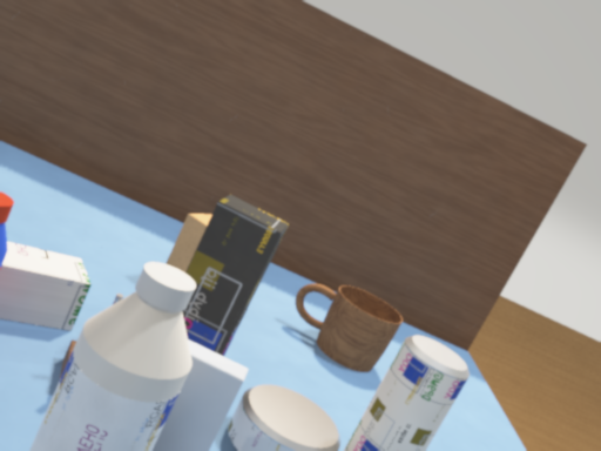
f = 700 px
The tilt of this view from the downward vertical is 77°.
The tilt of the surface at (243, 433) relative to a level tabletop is 90°.
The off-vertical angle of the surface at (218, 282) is 0°.
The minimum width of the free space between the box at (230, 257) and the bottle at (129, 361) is 5.4 in.
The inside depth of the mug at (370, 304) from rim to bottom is 2.5 in.
